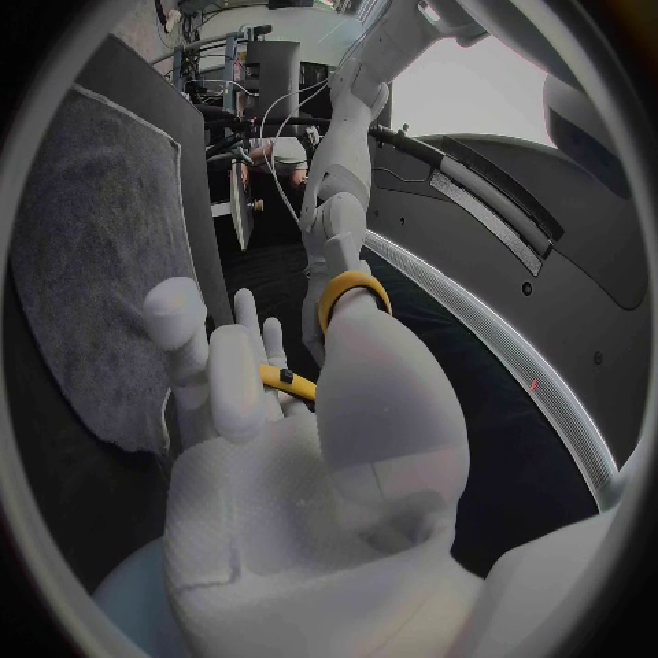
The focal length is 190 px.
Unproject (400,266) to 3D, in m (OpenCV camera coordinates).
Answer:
(0.913, -0.585, 2.052)

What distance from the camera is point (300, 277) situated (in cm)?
178.2

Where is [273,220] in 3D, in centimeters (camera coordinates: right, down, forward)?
(-72.1, -122.7, 240.3)

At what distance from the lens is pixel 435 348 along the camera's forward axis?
1174mm

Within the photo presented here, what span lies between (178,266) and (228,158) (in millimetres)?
1235

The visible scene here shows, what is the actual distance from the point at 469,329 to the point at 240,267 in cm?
236.6

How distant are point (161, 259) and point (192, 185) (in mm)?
196

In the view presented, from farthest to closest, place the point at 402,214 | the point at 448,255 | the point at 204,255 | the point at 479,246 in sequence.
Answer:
the point at 402,214 → the point at 448,255 → the point at 479,246 → the point at 204,255

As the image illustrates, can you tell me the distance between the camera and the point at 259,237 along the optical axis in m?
2.440

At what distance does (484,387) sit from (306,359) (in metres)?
1.176

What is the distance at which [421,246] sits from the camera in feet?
5.568

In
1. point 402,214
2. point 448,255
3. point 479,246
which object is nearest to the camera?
point 479,246

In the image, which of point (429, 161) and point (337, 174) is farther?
point (429, 161)

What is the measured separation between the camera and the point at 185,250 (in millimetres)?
269

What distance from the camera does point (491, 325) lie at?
1.105 meters

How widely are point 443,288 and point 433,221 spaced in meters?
0.523

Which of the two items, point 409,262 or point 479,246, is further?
point 409,262

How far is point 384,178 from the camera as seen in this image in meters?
1.959

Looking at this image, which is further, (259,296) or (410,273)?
(410,273)

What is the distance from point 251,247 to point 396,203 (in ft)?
6.503

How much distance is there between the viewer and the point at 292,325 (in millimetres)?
1236

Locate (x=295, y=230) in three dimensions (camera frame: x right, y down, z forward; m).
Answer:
(-0.417, -1.122, 2.519)

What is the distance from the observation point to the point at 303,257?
220.8 centimetres
